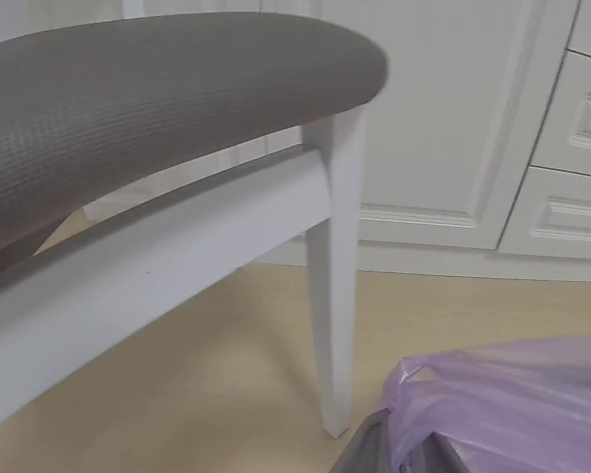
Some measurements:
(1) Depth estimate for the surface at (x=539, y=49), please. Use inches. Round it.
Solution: Maybe 13 in.
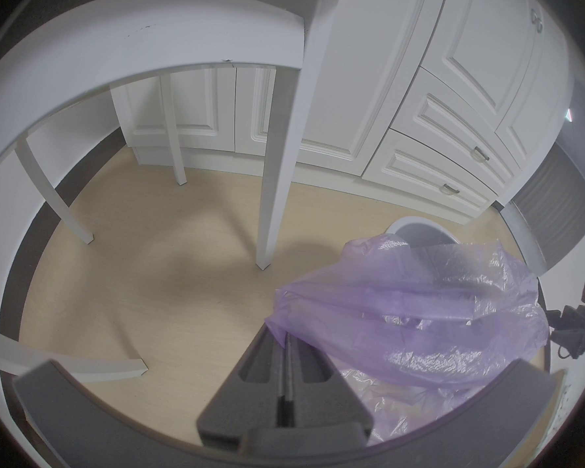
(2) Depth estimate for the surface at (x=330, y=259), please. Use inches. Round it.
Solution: Maybe 17 in.
